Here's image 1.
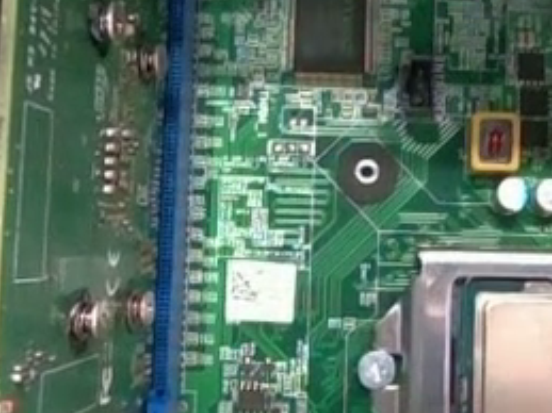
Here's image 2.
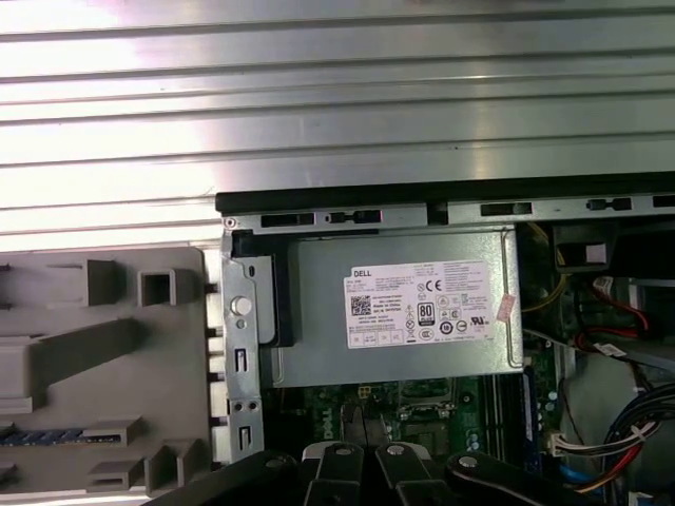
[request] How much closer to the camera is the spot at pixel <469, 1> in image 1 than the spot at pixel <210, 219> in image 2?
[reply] 0.217 m
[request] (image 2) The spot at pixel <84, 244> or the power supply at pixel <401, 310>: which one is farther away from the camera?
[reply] The spot at pixel <84, 244>
